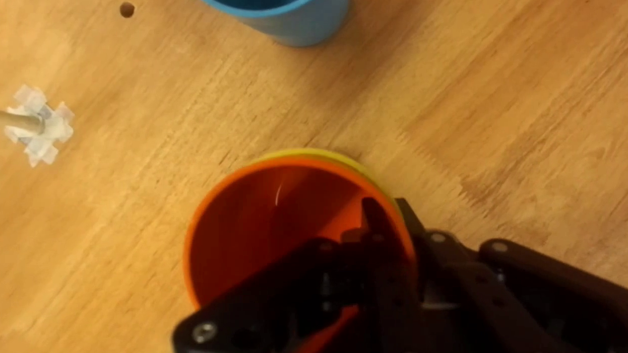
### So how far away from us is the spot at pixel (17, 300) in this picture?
10 in

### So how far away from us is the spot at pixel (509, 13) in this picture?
8 in

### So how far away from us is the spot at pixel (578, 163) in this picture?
8 in

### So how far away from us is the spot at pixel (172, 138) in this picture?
9 in

